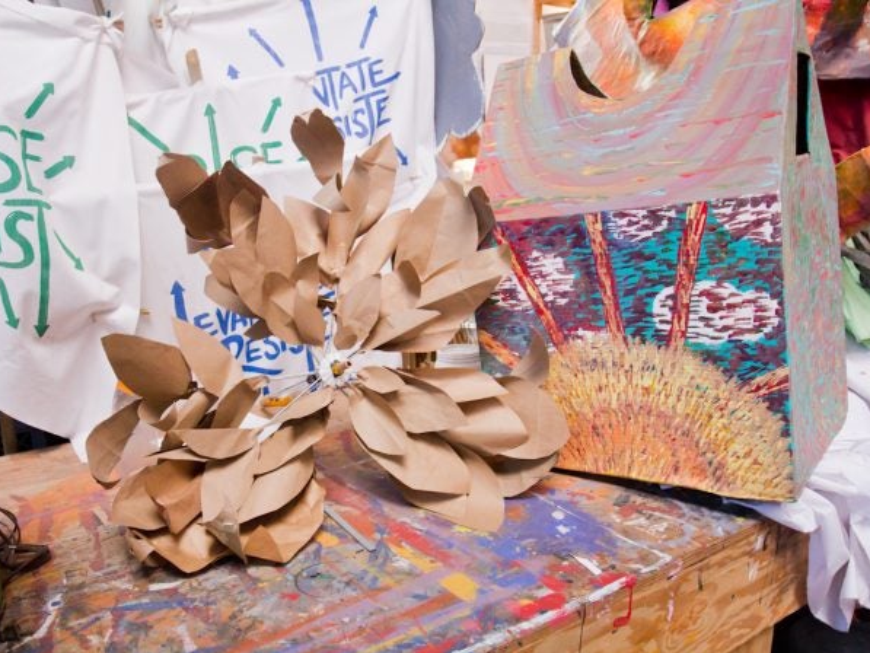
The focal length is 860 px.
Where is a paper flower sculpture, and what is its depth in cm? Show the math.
Position in the image: (337, 318)
Endpoints: (114, 506), (499, 248)
Apparent size = √((499 - 114)² + (506 - 248)²) = 463 px
True size ≈ 67.0 cm
Depth = focal length × true size / apparent size = 860 × 67.0 / 463 = 124.4 cm
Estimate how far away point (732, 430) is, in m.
1.213
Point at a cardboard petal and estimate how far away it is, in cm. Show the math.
Position in the image: (427, 465)
Endpoints: (366, 449), (469, 475)
Apparent size = √((469 - 366)² + (475 - 449)²) = 106 px
True size ≈ 15.3 cm
Depth = focal length × true size / apparent size = 860 × 15.3 / 106 = 124.1 cm
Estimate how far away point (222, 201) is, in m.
1.270
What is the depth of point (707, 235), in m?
1.219
